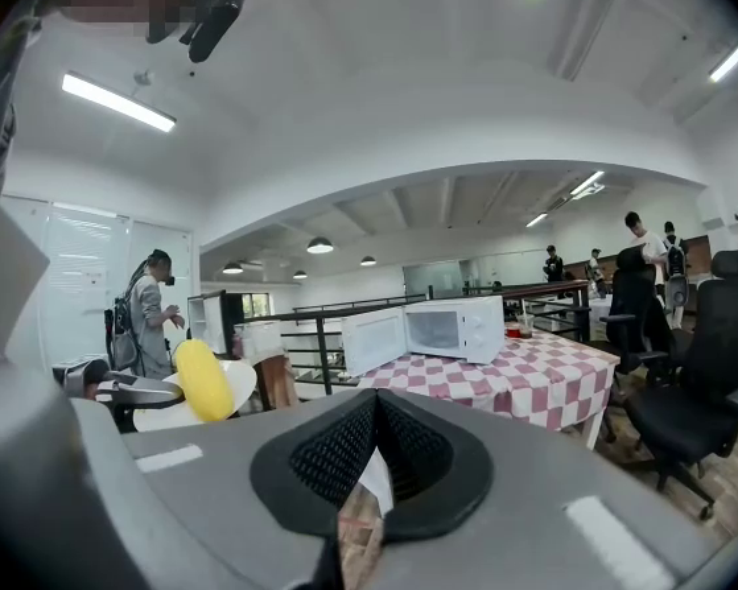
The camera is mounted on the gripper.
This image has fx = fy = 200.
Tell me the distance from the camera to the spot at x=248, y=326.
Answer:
4.5ft
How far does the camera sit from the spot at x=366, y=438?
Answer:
0.3ft
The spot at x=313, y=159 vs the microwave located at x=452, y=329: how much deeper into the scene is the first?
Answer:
3.6ft
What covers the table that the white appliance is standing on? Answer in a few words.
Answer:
A pink and white checkered tablecloth
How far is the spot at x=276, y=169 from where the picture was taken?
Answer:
6.8ft
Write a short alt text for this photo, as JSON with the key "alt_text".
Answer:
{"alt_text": "Wide-angle view from a gripper in a bright indoor room, with a table, office chairs and several people in the background."}
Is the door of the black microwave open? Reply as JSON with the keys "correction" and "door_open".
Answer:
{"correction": "The microwave is white, not black.", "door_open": true}
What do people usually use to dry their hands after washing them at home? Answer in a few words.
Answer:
A hand towel
